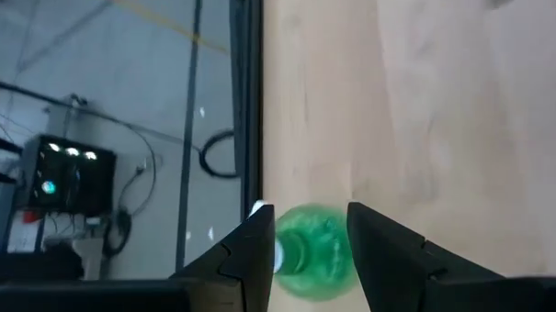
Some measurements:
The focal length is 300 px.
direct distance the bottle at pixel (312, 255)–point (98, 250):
210 cm
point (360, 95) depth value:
32 cm
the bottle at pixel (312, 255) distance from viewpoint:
24 cm
